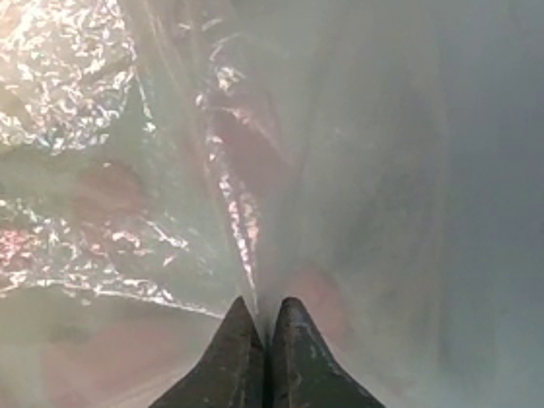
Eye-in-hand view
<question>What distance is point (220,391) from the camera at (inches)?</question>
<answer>3.9</answer>
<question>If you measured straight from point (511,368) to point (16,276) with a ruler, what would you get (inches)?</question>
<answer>4.6</answer>
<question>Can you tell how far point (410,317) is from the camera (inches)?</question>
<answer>6.2</answer>
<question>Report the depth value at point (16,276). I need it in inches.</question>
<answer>7.8</answer>
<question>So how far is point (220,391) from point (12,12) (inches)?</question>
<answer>4.6</answer>
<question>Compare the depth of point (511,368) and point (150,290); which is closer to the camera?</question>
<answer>point (511,368)</answer>
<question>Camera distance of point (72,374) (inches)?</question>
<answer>7.9</answer>
